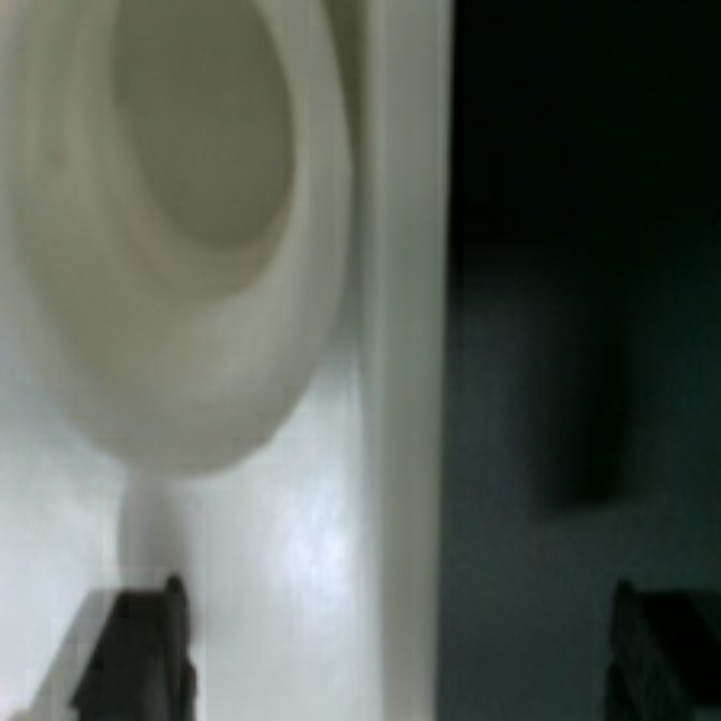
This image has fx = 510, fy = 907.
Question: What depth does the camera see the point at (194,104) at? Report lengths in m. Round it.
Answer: Around 0.08m.

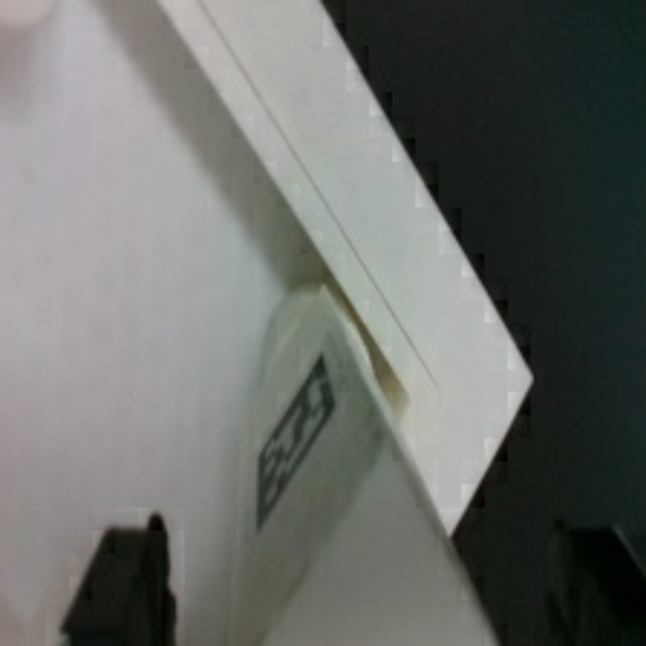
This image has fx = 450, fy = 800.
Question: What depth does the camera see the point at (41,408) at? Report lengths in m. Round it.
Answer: Around 0.15m.

